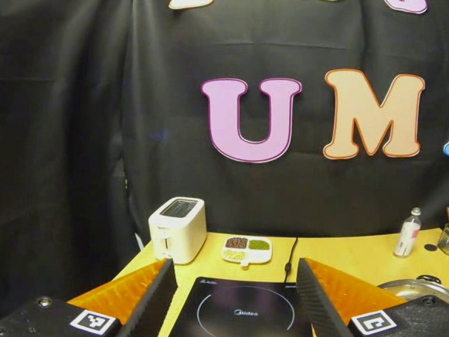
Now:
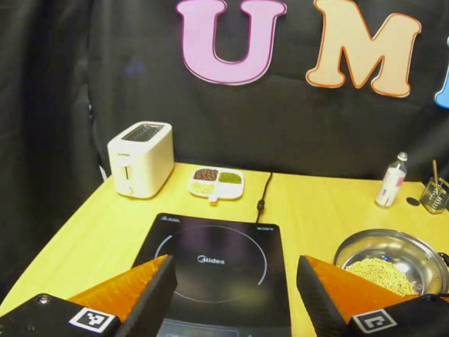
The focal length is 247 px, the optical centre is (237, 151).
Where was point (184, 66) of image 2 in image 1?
[212, 146]
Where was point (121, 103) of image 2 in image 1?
[155, 178]
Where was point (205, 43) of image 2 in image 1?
[231, 125]
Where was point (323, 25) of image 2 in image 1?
[335, 100]
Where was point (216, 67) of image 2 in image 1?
[242, 147]
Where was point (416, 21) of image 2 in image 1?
[420, 78]
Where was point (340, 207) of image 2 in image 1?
[360, 263]
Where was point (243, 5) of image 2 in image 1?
[262, 86]
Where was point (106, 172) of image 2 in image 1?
[142, 240]
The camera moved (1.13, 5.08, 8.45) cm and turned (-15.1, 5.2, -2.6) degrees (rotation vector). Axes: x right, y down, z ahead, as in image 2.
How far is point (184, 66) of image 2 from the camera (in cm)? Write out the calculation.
Match in image 1: (212, 146)
Lens distortion: too large to triangulate
Depth by eye ≈ 72.2 cm
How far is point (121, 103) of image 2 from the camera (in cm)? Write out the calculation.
Match in image 1: (155, 178)
Lens distortion: too large to triangulate
Depth by eye ≈ 78.7 cm
